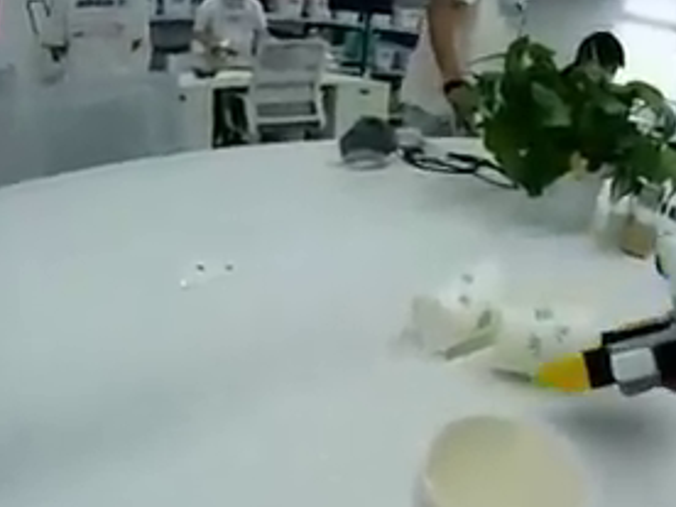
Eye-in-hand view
- the surface at (101,368)/the surface at (664,99) closer to camera: the surface at (101,368)
- the surface at (322,434)/the surface at (221,273) closer to camera: the surface at (322,434)
- the surface at (356,390) z-depth: 15.8 inches
- camera-to-surface at (260,390) distance: 15.5 inches
- spatial distance the surface at (101,368) to the surface at (260,390): 5.7 inches
